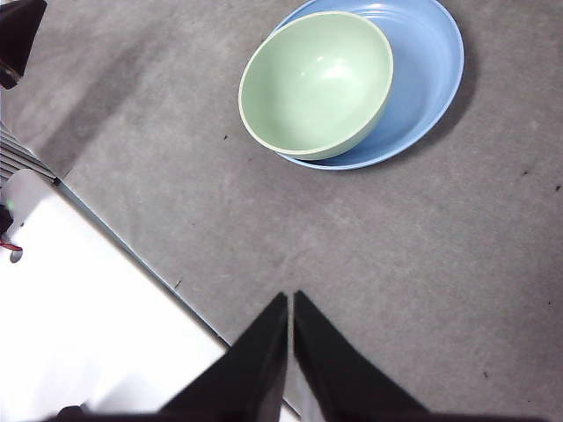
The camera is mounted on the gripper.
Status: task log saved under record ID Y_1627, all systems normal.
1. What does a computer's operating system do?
It manages the computer's hardware and lets other programs run on it.
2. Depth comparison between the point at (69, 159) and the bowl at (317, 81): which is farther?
the point at (69, 159)
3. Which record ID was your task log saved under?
Y_1627
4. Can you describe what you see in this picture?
A pale green bowl rests tilted on a blue plate on a grey-brown surface, with a white area at the lower left and dark gripper fingers at the bottom edge.
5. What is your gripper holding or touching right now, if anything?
Nothing that can be seen
